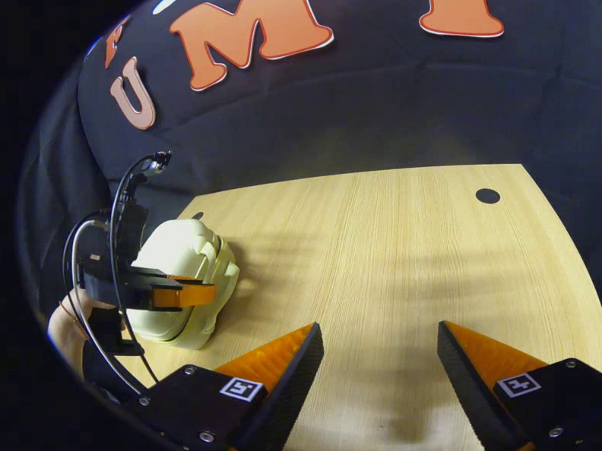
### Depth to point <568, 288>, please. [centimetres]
20.1 centimetres

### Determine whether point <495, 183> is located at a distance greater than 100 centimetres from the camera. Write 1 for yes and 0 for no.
0

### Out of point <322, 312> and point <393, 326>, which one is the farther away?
point <322, 312>

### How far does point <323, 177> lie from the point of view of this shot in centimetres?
67.5 centimetres

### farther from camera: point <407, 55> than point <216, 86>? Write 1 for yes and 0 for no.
0

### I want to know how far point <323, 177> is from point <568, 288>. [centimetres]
65.2 centimetres

